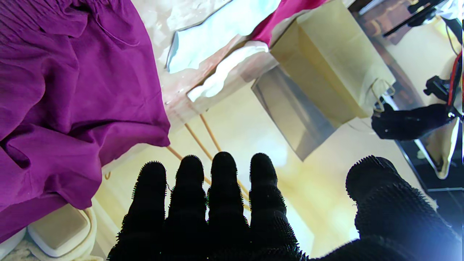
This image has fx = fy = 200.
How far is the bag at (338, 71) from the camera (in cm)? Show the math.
Real span ~ 27.0 cm
Edge pixels: (298, 17), (370, 115)
Span in the image = sqrt((370 - 298)**2 + (115 - 17)**2) = 122 px
Depth = focal length * real span / span in the image = 200 * 27.0 / 122 = 44.3 cm
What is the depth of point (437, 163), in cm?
139.8
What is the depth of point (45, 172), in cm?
24.9
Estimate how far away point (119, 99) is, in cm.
22.5
